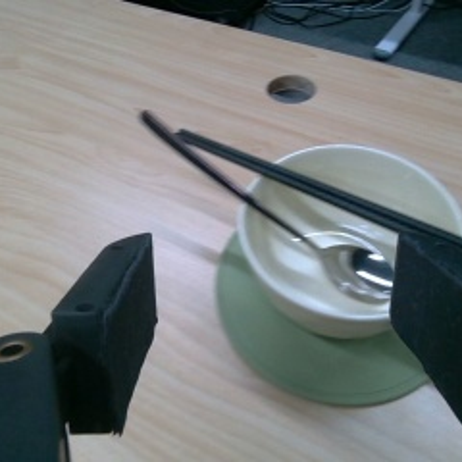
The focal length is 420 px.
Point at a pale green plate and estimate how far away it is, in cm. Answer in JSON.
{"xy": [347, 372], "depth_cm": 24.5}
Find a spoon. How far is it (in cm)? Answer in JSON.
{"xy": [359, 270], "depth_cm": 25.5}
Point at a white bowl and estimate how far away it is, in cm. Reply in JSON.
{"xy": [364, 170], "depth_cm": 26.9}
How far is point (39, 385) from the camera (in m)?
0.057
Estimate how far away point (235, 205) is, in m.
0.334
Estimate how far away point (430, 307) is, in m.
0.084
